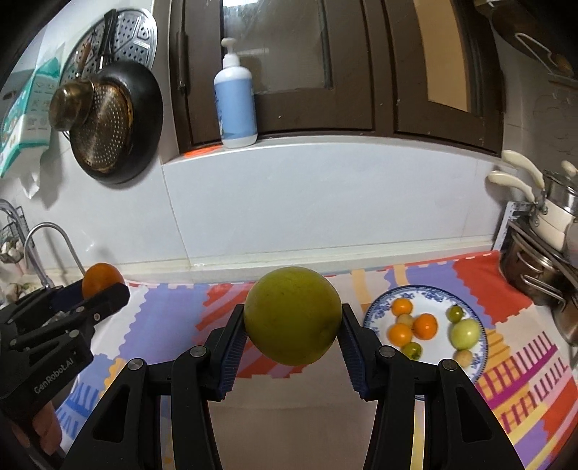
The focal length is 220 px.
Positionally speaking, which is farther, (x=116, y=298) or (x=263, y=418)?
(x=263, y=418)

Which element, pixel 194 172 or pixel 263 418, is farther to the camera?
pixel 194 172

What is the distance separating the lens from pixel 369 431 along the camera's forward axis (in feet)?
0.589

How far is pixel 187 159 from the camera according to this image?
0.303 m

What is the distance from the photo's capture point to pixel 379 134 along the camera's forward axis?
0.351 metres

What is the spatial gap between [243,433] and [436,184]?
484 mm

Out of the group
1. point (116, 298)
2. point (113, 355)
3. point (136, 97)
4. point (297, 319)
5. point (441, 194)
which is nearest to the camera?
point (297, 319)

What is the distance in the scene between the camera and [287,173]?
0.324m

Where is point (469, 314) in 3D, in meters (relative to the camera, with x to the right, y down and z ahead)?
(0.301, 0.112, 0.279)

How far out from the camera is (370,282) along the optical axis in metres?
0.392

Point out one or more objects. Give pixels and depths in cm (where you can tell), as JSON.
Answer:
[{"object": "blue-rimmed plate", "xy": [482, 347]}, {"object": "larger yellow-green citrus", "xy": [292, 315], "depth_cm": 8.9}]

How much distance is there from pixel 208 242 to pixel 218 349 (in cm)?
33.4

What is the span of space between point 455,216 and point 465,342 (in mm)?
265

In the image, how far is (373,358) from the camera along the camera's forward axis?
0.235 feet

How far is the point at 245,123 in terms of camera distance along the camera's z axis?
29.0 cm

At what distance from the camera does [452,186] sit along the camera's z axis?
33.5cm

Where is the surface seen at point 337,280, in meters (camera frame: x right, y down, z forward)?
(0.082, 0.057, 0.397)

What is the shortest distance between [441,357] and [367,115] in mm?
413
